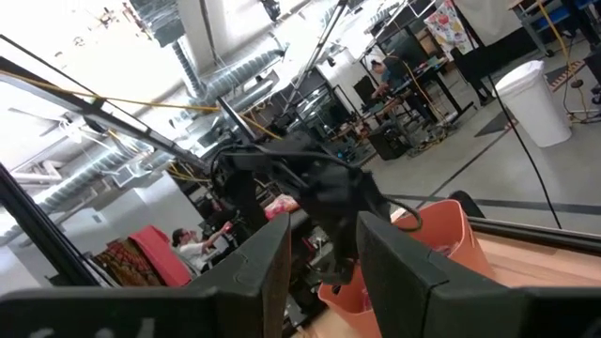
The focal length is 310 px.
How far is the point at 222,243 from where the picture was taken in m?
3.465

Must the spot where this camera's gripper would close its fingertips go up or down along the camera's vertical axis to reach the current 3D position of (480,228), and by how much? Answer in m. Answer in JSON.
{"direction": "down", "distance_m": 0.097}

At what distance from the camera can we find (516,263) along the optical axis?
479 millimetres

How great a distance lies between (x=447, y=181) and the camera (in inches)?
116.41

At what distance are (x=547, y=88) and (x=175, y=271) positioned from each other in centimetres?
412.7

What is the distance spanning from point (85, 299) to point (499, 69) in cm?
490.5

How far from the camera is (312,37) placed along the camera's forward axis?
16.070 feet

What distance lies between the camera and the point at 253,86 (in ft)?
16.570

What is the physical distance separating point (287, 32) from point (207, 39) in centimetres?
144.3

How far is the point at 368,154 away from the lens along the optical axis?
5.315 meters

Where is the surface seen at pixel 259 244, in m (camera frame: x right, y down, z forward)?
(-0.010, 0.019, 0.078)

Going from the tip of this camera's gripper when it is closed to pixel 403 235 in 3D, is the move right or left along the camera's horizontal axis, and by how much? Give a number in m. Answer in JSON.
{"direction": "right", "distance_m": 0.018}

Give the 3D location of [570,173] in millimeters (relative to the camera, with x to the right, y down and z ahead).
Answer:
(1746, 18, 1925)

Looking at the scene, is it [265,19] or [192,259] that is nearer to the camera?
[192,259]

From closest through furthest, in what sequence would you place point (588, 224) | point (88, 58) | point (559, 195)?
point (588, 224)
point (559, 195)
point (88, 58)

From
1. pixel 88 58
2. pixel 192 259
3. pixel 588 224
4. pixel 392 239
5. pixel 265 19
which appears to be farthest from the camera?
pixel 265 19

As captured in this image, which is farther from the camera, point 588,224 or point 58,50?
point 58,50

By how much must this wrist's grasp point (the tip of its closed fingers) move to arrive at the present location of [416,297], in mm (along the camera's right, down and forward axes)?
(15, 8, -45)

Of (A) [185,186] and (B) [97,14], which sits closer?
(B) [97,14]

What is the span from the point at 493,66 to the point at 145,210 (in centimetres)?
538.8

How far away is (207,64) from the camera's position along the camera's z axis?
425.1cm

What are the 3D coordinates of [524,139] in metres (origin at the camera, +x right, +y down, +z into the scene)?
(2.014, -0.276, 2.673)

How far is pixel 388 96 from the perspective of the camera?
4700 mm

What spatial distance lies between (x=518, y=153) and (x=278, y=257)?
3.113 meters

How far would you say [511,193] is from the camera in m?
2.138

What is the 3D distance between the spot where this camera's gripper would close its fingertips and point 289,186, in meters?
0.340

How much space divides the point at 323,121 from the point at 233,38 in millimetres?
1980
